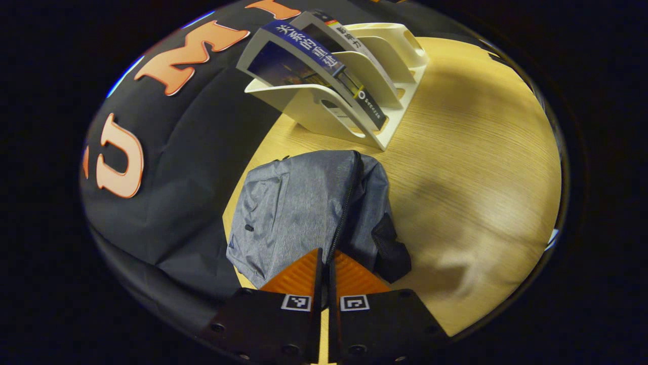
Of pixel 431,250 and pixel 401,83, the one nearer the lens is pixel 431,250.
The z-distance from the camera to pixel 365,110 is 0.206 m.
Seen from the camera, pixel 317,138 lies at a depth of 0.365 m.
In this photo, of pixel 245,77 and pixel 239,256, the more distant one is pixel 245,77.
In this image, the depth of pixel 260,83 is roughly 0.267 m.
